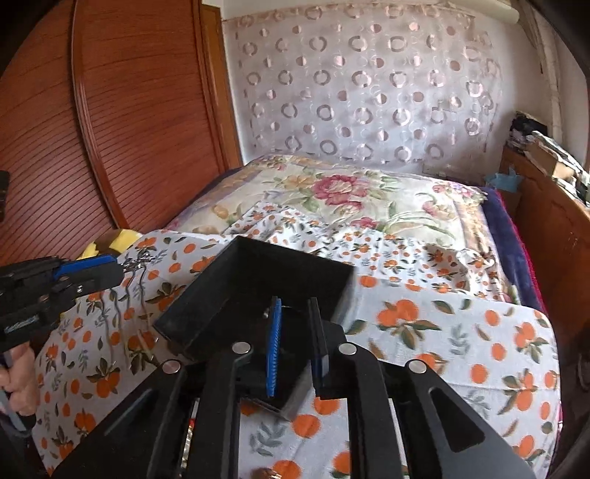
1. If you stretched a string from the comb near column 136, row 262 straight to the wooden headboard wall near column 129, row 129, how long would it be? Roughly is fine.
Around 28 inches
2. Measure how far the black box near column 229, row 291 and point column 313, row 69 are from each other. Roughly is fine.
Around 77 inches
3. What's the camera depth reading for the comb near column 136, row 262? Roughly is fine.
Around 12 inches
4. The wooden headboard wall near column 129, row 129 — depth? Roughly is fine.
Around 25 inches
